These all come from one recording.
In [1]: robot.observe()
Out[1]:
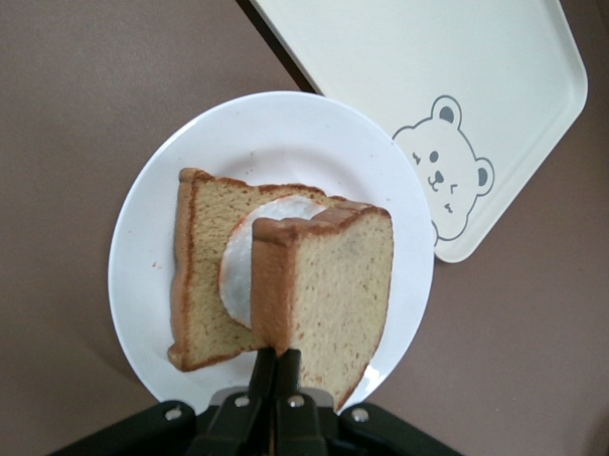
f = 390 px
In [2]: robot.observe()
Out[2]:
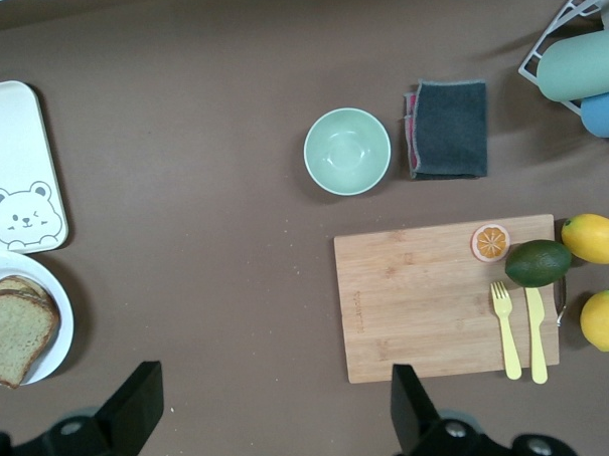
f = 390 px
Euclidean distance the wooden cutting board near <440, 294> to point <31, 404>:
0.72 m
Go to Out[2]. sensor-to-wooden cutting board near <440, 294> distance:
0.60 m
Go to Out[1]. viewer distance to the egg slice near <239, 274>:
0.21 m
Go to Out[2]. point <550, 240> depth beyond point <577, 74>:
0.07 m
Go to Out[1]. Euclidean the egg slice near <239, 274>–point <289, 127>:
0.10 m
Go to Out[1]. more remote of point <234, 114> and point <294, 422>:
point <234, 114>
